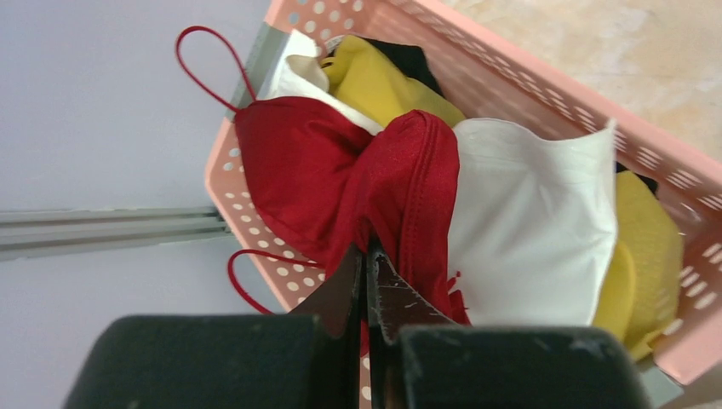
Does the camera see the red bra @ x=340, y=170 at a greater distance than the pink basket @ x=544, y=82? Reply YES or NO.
YES.

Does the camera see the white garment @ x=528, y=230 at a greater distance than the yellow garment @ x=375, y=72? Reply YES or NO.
NO.

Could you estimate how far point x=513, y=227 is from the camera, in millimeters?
It's roughly 171 mm from the lens.

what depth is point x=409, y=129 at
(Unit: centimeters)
That's 15.5 cm.

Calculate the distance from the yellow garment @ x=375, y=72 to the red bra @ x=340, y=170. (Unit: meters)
About 0.078 m, straight-line.

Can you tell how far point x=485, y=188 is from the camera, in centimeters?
Close to 17.5 cm.

